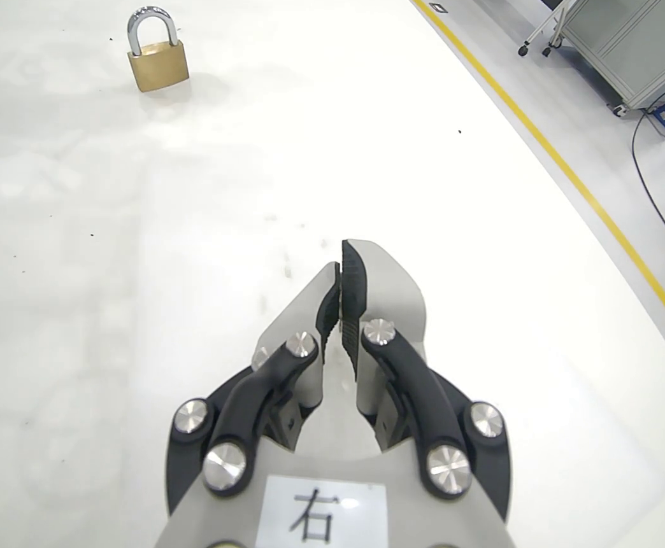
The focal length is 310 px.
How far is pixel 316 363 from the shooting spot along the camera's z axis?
8.6 cm

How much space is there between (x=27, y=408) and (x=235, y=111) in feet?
0.88

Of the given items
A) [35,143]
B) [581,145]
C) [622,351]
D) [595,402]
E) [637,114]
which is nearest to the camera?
[35,143]

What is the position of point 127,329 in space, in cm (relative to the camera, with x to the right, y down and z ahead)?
(-12.8, 3.5, 18.6)

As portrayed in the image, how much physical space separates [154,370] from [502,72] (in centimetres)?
253.4

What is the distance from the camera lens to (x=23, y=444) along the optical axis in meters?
0.15

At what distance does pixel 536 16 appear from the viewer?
2.49m

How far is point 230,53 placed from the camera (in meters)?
0.29

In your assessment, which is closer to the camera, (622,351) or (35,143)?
(35,143)

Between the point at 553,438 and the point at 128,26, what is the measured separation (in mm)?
447

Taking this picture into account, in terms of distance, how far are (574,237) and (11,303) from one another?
0.49m

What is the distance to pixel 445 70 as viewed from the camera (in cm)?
37.3

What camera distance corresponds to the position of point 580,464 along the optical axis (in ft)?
0.73

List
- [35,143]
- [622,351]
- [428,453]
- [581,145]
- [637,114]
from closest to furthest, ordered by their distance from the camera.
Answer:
1. [428,453]
2. [35,143]
3. [622,351]
4. [581,145]
5. [637,114]

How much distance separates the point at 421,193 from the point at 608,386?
0.764 ft

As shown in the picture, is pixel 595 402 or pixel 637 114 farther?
pixel 637 114

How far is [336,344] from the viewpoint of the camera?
210 mm

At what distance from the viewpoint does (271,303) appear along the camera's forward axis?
0.692 ft

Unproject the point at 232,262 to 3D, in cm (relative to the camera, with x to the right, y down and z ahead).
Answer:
(-7.0, -0.9, 21.6)

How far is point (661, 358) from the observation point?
28.4 cm

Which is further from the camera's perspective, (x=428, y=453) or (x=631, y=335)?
(x=631, y=335)

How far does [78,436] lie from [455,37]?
263.8 cm

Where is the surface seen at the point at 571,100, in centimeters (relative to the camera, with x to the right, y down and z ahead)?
(168.3, -121.4, 199.4)
